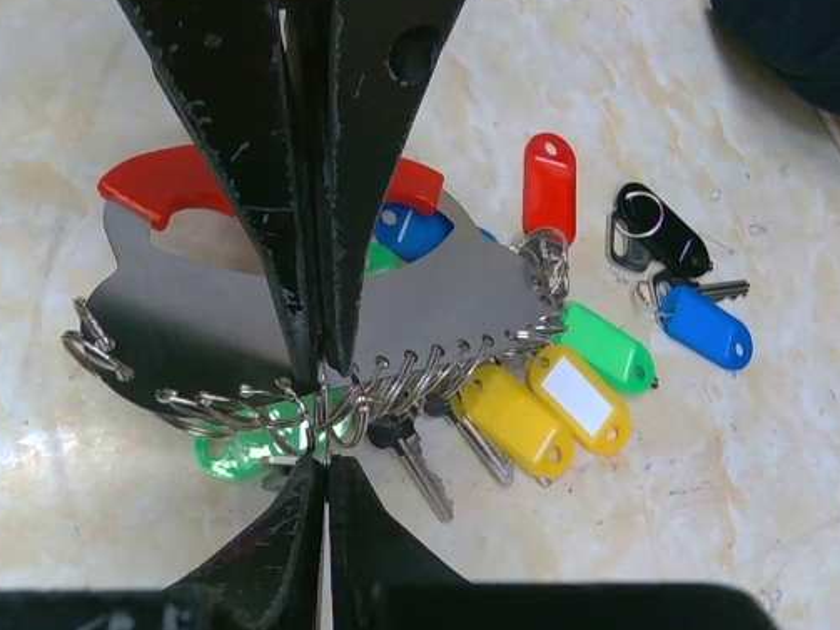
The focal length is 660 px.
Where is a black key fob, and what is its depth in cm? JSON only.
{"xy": [652, 221], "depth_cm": 25.6}
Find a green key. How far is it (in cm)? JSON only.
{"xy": [622, 360], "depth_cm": 24.1}
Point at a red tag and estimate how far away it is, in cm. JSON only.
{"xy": [546, 157], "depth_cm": 24.8}
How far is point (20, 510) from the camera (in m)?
0.18
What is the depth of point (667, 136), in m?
0.27
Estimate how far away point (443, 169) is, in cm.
23.7
